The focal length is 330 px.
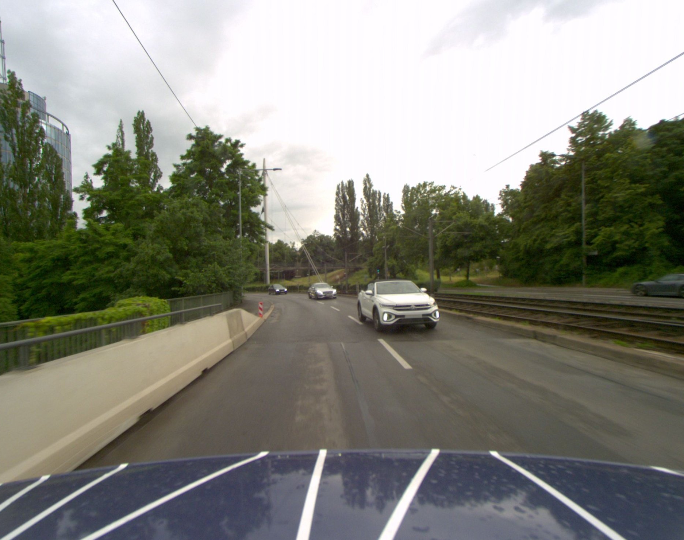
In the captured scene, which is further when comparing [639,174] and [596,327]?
[639,174]

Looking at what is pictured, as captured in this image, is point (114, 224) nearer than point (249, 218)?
Yes

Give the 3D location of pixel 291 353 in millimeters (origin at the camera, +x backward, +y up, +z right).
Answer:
(-7836, -2026, -1255)

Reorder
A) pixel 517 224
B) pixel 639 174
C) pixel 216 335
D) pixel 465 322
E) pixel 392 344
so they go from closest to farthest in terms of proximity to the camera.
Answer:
pixel 216 335 → pixel 392 344 → pixel 465 322 → pixel 639 174 → pixel 517 224

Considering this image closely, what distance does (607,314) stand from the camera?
495 inches

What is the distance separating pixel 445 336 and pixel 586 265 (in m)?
26.8

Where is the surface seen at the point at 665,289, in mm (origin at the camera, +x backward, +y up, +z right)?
(-18583, -1064, 17020)

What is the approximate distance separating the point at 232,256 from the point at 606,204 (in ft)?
97.1

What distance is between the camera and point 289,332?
36.4 feet

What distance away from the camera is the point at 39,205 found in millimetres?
39906

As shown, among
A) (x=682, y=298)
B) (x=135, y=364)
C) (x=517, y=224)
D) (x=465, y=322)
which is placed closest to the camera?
(x=135, y=364)

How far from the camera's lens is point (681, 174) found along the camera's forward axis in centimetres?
2632

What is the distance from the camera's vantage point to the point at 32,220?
3848 cm

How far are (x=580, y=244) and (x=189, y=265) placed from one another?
32.8m

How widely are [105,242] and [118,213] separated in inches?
400

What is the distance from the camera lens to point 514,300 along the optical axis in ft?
65.0

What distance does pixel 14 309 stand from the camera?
13.2m

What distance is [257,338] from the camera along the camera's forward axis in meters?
10.0

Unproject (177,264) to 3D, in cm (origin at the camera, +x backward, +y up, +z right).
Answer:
(-2212, 37, -1131)

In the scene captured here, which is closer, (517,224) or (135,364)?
(135,364)

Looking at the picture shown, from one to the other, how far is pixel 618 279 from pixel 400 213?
33169mm

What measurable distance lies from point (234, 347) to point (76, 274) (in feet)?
62.8

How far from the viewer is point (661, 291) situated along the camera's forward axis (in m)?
18.7
